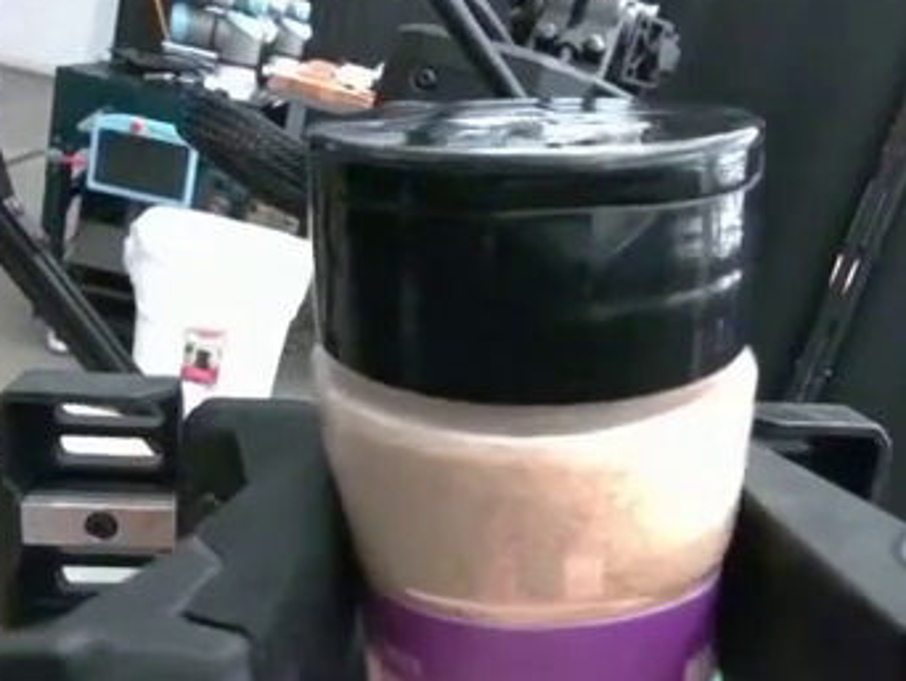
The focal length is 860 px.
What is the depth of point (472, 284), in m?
0.070
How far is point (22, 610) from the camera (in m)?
0.167
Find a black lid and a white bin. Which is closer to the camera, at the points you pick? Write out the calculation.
Black lid: pixel (528, 226), depth ≈ 6.8 cm
White bin: pixel (223, 271), depth ≈ 197.9 cm
Comparison: 6.8 < 197.9
Closer to the camera: black lid
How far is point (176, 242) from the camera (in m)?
1.992
